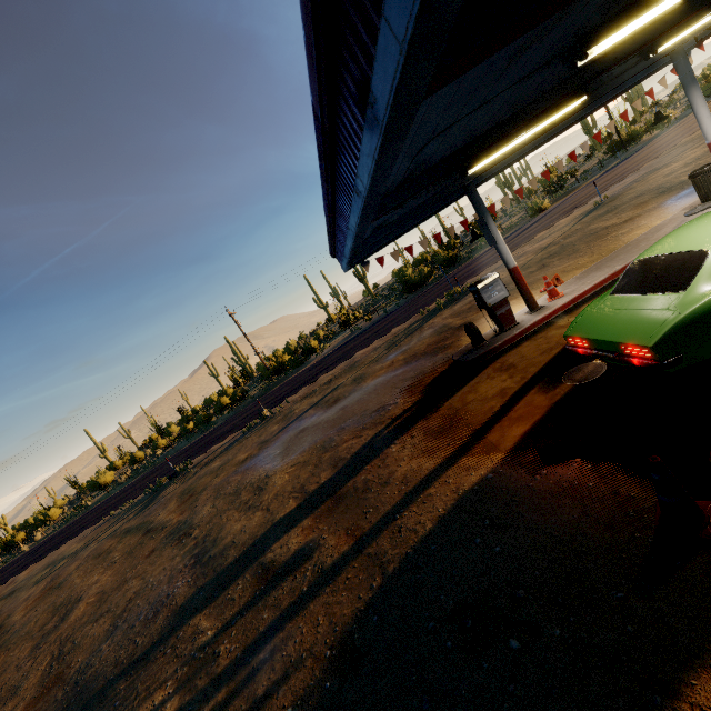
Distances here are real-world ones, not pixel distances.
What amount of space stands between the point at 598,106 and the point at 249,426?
19584 millimetres

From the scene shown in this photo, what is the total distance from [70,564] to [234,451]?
8.86 meters

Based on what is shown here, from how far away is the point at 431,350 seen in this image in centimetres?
1283

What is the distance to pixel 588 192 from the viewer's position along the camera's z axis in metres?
23.1

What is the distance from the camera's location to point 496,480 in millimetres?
5008

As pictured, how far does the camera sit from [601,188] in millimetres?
21422

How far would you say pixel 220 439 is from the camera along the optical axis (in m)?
22.0

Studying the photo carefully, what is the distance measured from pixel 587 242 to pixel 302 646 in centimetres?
1534

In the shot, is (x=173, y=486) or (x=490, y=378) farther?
(x=173, y=486)

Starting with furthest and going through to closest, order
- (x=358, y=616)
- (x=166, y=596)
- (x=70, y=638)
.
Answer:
(x=70, y=638), (x=166, y=596), (x=358, y=616)

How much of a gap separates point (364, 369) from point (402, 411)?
22.6 feet

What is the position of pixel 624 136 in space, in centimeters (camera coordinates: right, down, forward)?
(2674, -2178, 3528)

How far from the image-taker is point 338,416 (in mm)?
12359

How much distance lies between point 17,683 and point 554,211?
3236 cm

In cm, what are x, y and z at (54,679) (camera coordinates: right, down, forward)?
(-641, 691, 759)

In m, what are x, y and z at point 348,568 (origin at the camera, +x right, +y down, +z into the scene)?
(-0.11, 3.12, 5.21)

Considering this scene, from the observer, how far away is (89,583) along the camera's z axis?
12.0 metres

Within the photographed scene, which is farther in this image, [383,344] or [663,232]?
[383,344]

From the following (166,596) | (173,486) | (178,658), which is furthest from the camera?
(173,486)

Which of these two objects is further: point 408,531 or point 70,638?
point 70,638

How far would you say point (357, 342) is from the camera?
2444cm

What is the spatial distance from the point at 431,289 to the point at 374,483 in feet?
71.0

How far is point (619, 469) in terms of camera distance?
13.3 feet
